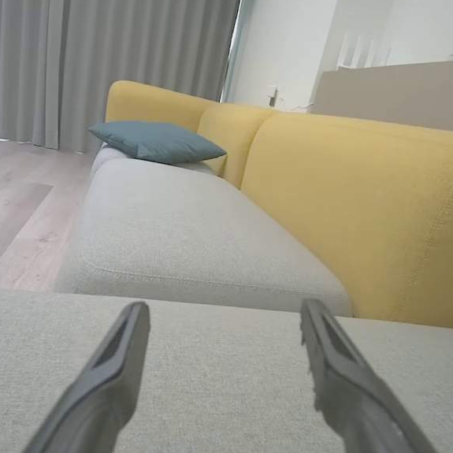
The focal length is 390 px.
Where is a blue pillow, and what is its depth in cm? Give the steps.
Position in the image: (161, 142)
Edge pixels: (99, 138), (218, 146)
Apparent size = √((218 - 99)² + (146 - 138)²) = 119 px
Actual size ≈ 55.1 cm
Distance from the camera = focal length × actual size / apparent size = 390 × 55.1 / 119 = 180.6 cm
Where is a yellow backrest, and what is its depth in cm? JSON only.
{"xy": [420, 206], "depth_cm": 69.8}
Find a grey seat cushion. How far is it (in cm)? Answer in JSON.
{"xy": [175, 241], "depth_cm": 73.6}
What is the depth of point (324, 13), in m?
1.791
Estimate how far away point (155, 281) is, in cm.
64.3
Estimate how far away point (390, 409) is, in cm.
6.8
